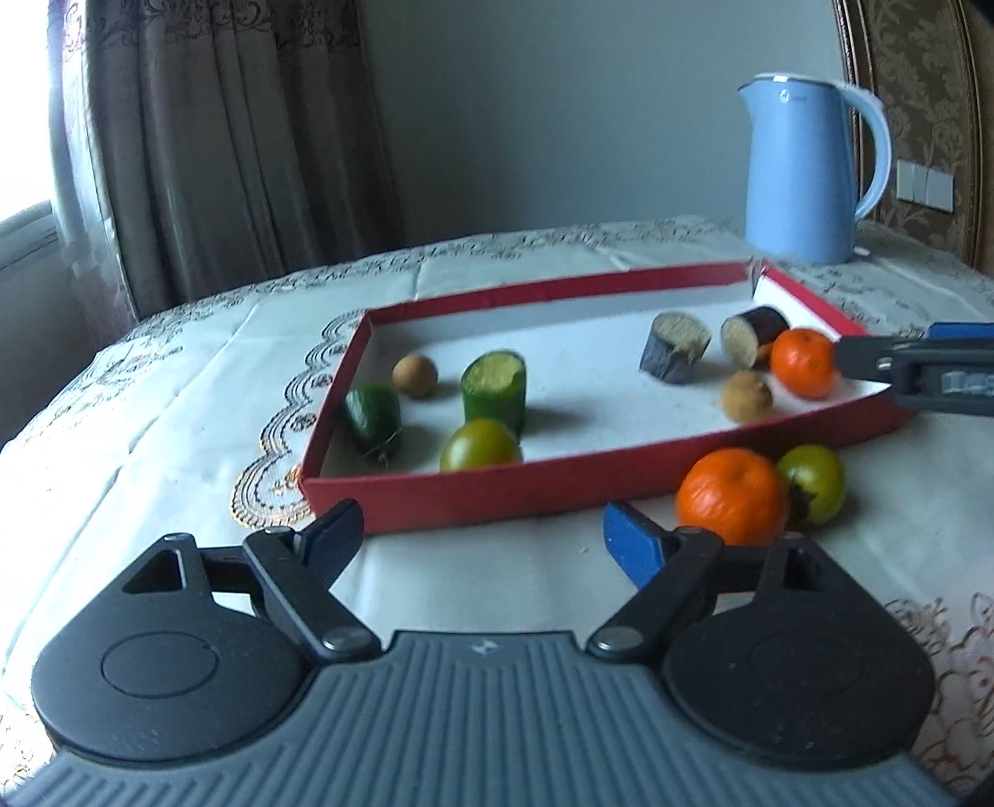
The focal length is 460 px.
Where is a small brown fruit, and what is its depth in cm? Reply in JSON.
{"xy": [415, 375], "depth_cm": 26.6}
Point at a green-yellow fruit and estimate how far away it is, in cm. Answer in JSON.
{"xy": [480, 444], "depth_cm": 18.2}
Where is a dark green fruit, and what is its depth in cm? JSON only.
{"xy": [371, 414], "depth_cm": 22.2}
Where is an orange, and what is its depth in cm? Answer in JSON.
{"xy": [803, 362], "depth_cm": 21.1}
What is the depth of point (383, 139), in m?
1.178
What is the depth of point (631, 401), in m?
0.246
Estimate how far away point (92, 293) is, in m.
0.589
